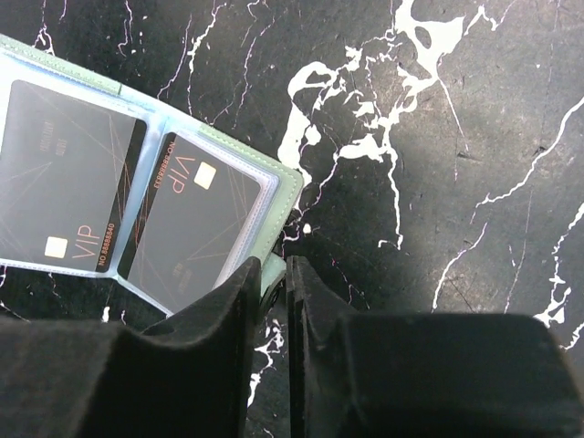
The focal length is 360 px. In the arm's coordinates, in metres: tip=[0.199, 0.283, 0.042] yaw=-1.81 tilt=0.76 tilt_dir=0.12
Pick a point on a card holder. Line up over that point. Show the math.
Card holder: pixel (122, 189)
Where the gripper would land: (292, 247)
Error right in the picture ≈ -0.072 m
Error up in the picture ≈ 0.028 m
Picture right, in the arm's axes = (cos(yaw), sin(yaw)) = (cos(-1.81), sin(-1.81)) = (-0.237, -0.972)
Picture up, in the arm's axes = (-sin(yaw), cos(yaw)) = (0.972, -0.237)
Move = error right × picture right + error up × picture up = -0.072 × (-0.237, -0.972) + 0.028 × (0.972, -0.237) = (0.044, 0.063) m
Goal = tip + move = (0.199, 0.283) + (0.044, 0.063) = (0.243, 0.346) m
Length of the move = √(0.044² + 0.063²) = 0.077 m
Lined up to begin with (within 0.02 m)? 0.077 ≥ 0.02, so no
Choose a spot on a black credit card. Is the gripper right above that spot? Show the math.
Black credit card: pixel (69, 152)
Where the gripper would land: (292, 247)
Error right in the picture ≈ -0.087 m
Error up in the picture ≈ 0.044 m
Picture right, in the arm's axes = (cos(yaw), sin(yaw)) = (cos(-1.81), sin(-1.81)) = (-0.237, -0.972)
Picture up, in the arm's axes = (-sin(yaw), cos(yaw)) = (0.972, -0.237)
Move = error right × picture right + error up × picture up = -0.087 × (-0.237, -0.972) + 0.044 × (0.972, -0.237) = (0.063, 0.074) m
Goal = tip + move = (0.199, 0.283) + (0.063, 0.074) = (0.262, 0.357) m
Length of the move = √(0.063² + 0.074²) = 0.097 m
Lined up (within 0.02 m)? 0.097 ≥ 0.02, so no
